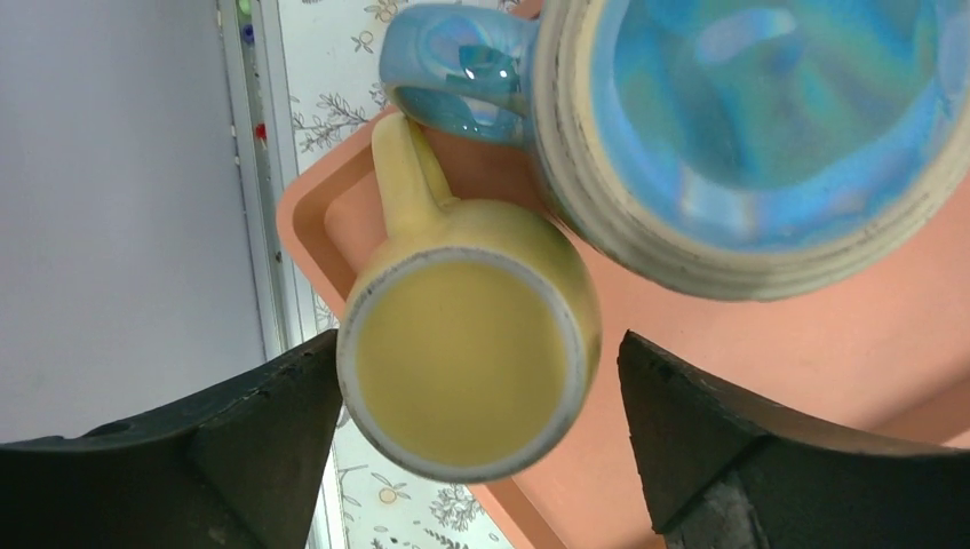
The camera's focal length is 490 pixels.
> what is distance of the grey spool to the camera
I can't answer that: there isn't a grey spool in the photo.
> Q: how far are the fingertips from the yellow mug?
I'd put it at 1.6 inches.
> Give me the side offset to the blue mug at <766, 126>, measured from the fingertips.
For the blue mug at <766, 126>: 2.0 inches to the right.
> Do you have the salmon tray in sight?
Yes
